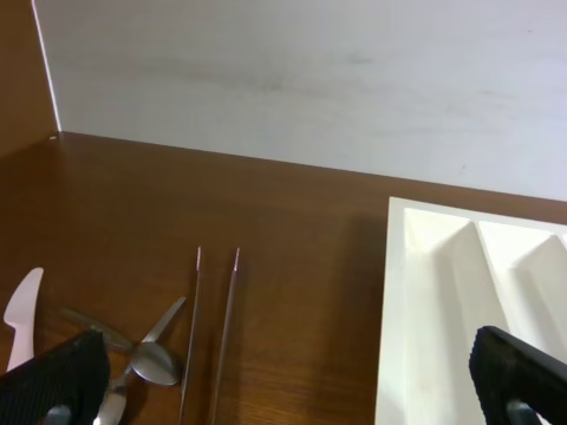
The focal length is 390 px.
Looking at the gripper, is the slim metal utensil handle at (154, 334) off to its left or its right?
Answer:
left
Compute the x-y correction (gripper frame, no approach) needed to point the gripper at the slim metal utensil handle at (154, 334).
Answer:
11.1 cm left, then 15.1 cm down
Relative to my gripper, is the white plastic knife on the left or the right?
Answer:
left
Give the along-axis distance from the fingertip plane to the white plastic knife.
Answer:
around 18.0 cm
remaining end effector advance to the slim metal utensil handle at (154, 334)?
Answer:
around 16.3 cm
